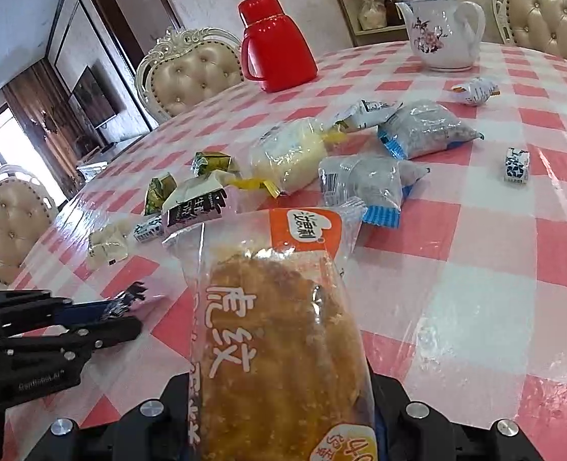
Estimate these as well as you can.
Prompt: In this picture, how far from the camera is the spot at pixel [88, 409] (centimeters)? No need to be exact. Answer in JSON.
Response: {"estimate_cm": 16}

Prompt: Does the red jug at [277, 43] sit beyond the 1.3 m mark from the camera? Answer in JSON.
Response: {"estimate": false}

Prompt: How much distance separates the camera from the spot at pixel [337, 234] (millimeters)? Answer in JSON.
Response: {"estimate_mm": 106}

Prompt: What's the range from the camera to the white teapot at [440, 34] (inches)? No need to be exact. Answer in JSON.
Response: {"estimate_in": 16}

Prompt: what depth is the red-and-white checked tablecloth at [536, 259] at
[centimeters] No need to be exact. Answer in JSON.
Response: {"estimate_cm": 14}

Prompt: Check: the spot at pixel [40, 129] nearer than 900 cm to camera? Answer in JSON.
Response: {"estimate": true}

